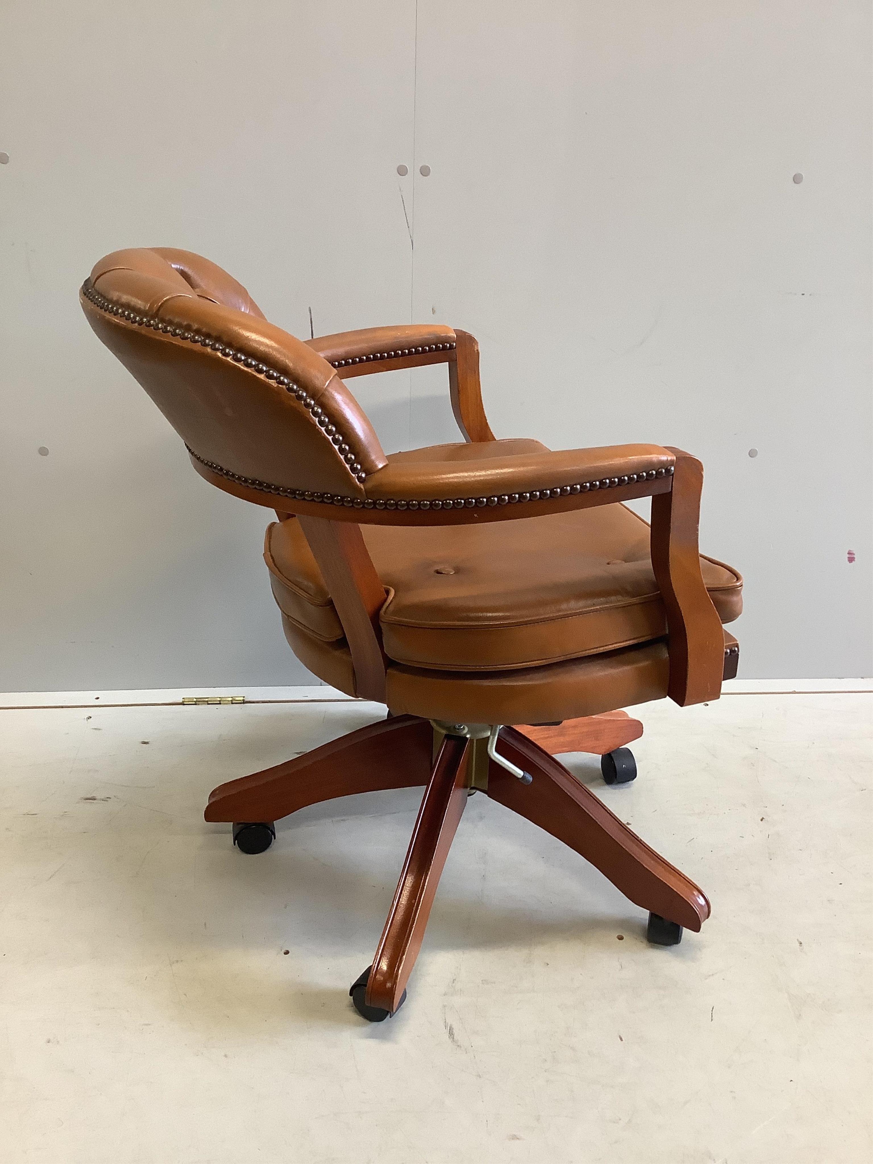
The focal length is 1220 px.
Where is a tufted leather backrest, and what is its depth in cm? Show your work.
Pixel: (229, 372)
Endpoints: (97, 265), (362, 484)
Apparent size = √((362 − 97)² + (484 − 265)²) = 344 px
Real size ≈ 33.2 cm
Distance = focal length × real size ÷ apparent size = 1220 × 33.2 ÷ 344 = 117.7 cm
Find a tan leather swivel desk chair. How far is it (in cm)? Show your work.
Pixel: (435, 580)
Endpoints: (156, 248), (703, 917)
Apparent size = √((703 − 156)² + (917 − 248)²) = 864 px
Real size ≈ 93.5 cm
Distance = focal length × real size ÷ apparent size = 1220 × 93.5 ÷ 864 = 132.0 cm
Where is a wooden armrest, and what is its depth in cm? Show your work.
Pixel: (511, 484)
Endpoints: (353, 503), (672, 468)
Apparent size = √((672 − 353)² + (503 − 468)²) = 321 px
Real size ≈ 31.7 cm
Distance = focal length × real size ÷ apparent size = 1220 × 31.7 ÷ 321 = 120.5 cm
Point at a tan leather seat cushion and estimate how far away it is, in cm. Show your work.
Pixel: (498, 588)
Endpoints: (275, 588), (739, 588)
Apparent size = 739 − 275 = 464 px
Real size ≈ 51.6 cm
Distance = focal length × real size ÷ apparent size = 1220 × 51.6 ÷ 464 = 135.7 cm
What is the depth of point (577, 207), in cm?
192.0
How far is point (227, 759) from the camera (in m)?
1.94
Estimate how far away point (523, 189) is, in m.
1.90
